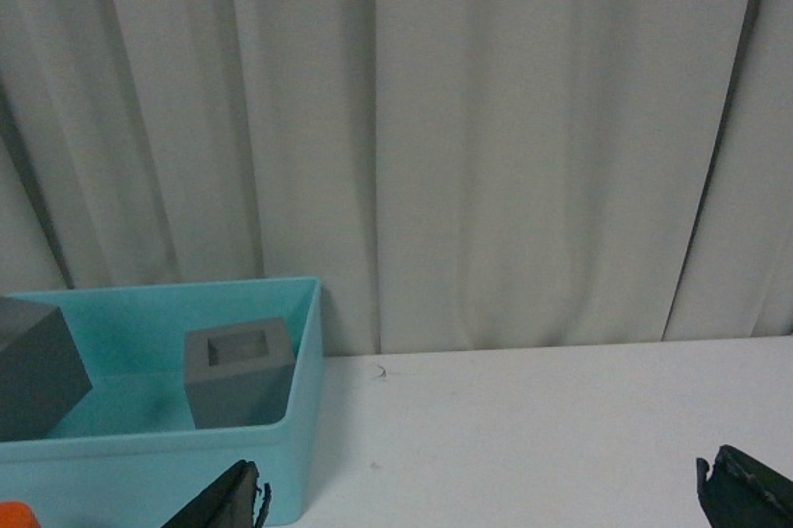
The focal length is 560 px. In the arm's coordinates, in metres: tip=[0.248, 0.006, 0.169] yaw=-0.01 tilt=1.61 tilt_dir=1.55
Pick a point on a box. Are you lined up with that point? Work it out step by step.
Box: pixel (105, 472)
Where the gripper would land if lowered vertically: below the image
Error right in the image ≈ -0.219 m
Error up in the image ≈ 0.206 m
Image right, in the arm's axes = (cos(yaw), sin(yaw)) = (cos(-0.01), sin(-0.01)) = (1.000, -0.010)
Image up, in the arm's axes = (-sin(yaw), cos(yaw)) = (0.010, 1.000)
Move = error right × image right + error up × image up = -0.219 × (1.000, -0.010) + 0.206 × (0.010, 1.000) = (-0.217, 0.208) m
Target = tip + move = (0.248, 0.006) + (-0.217, 0.208) = (0.031, 0.214) m
Distance to move = √((-0.217)² + 0.208²) = 0.301 m
Lined up (within 0.02 m)? 0.301 ≥ 0.02, so no
